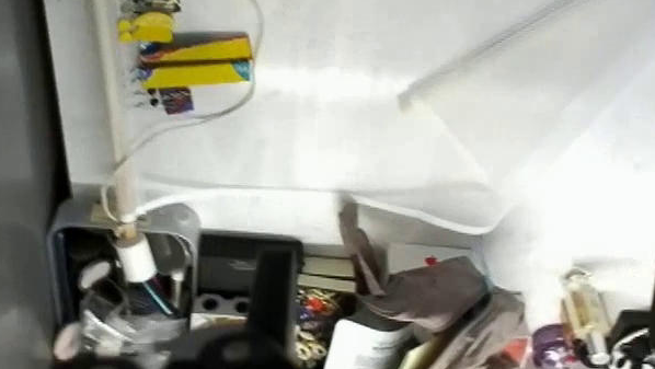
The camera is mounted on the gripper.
1. Could you estimate how far the spot at 280,245 is from the camera? I need it in centimetres.
86.0 centimetres.
2. checking depth order, the spot at 173,232 or the spot at 494,18 nearer the camera?
The spot at 494,18.
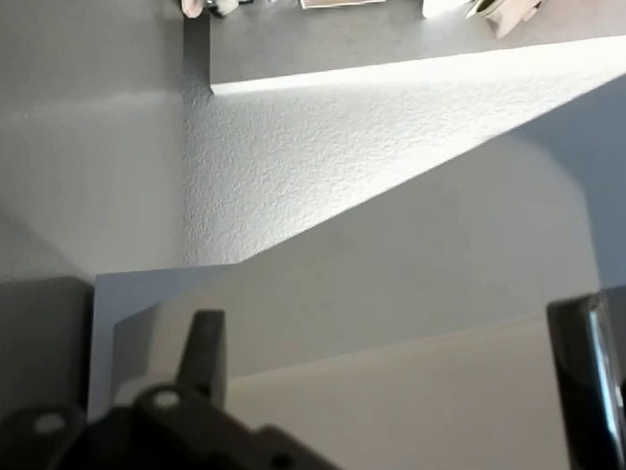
3. Could you estimate how far the spot at 254,62 is from the camera? I need it in centimetres.
84.9 centimetres.
4. checking depth order, the spot at 223,79 or the spot at 73,316 nearer the camera?
The spot at 73,316.
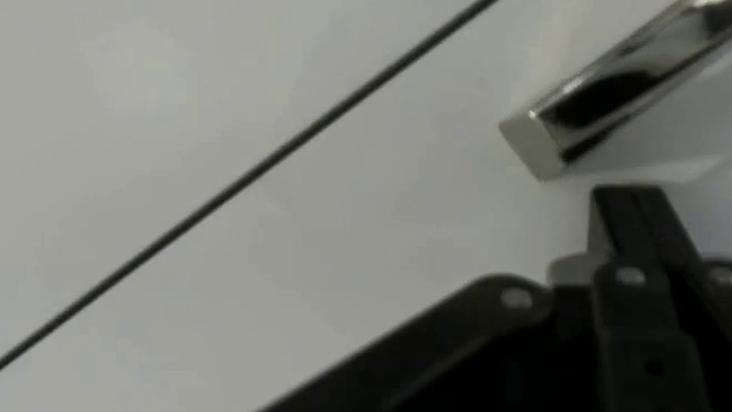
5. Could you estimate how far the spot at 359,330 is from the camera? I need it in centimetres.
18.3 centimetres.
